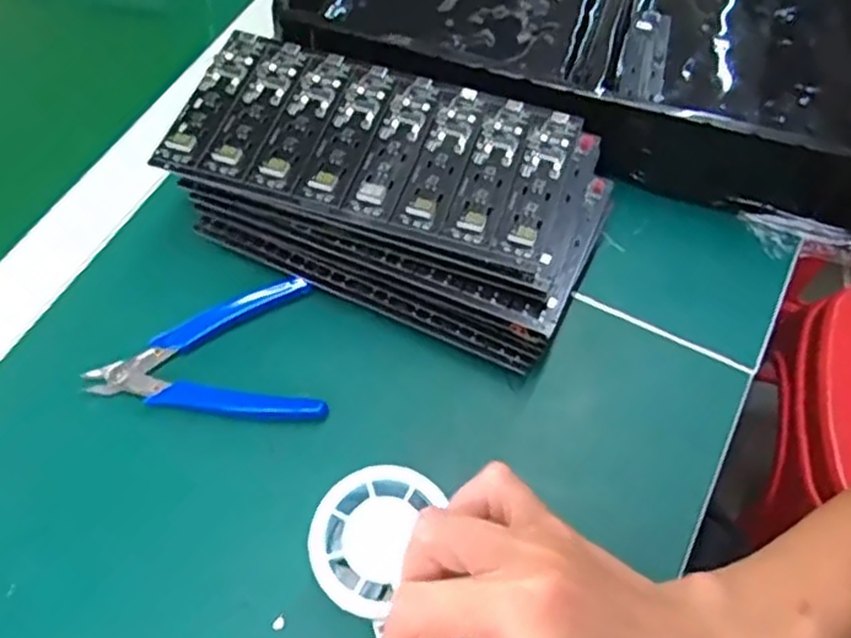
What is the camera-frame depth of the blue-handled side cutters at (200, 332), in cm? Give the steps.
Edges: (84, 375), (327, 415)
Actual span across the line of sight: about 12.5 cm
Apparent span = sqrt((327 - 84)^2 + (415 - 375)^2) = 246 px
Focal length: about 760 px
Distance = focal length * actual span / apparent span = 760 * 12.5 / 246 = 38.6 cm
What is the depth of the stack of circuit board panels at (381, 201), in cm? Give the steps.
Edges: (190, 97), (586, 263)
Actual span across the line of sight: about 23.2 cm
Apparent span = sqrt((586 - 190)^2 + (263 - 97)^2) = 429 px
Distance = focal length * actual span / apparent span = 760 * 23.2 / 429 = 41.1 cm
